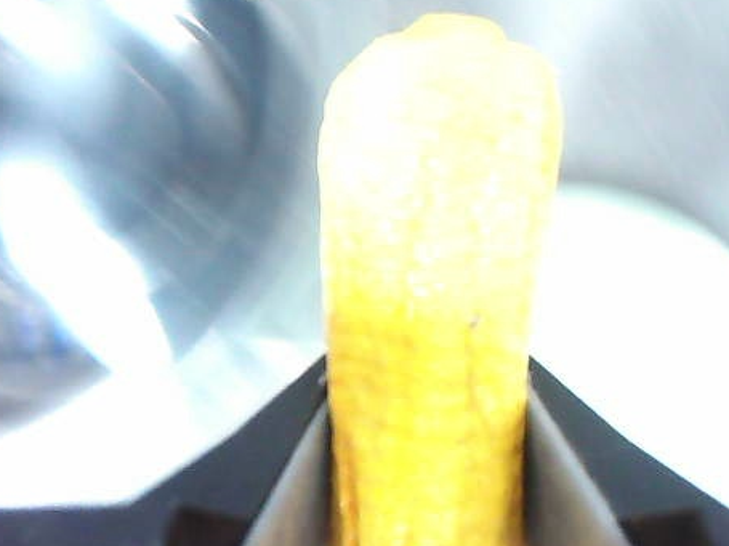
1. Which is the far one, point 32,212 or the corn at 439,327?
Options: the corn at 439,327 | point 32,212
point 32,212
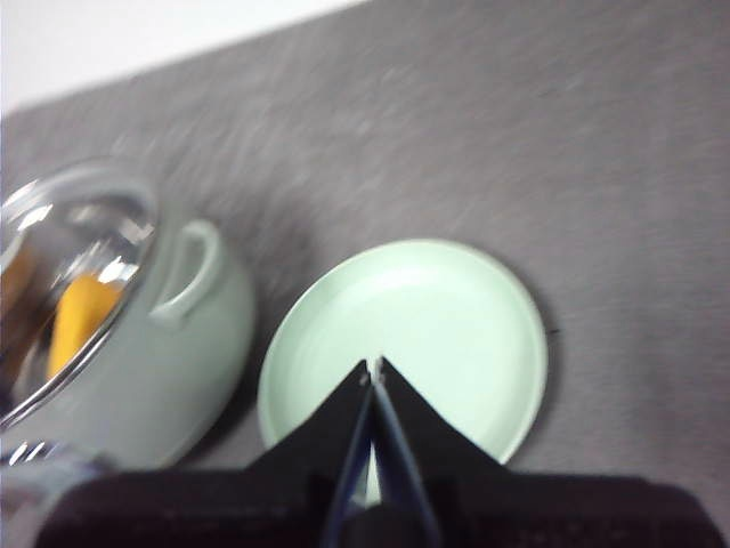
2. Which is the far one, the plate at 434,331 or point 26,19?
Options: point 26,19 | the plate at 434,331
point 26,19
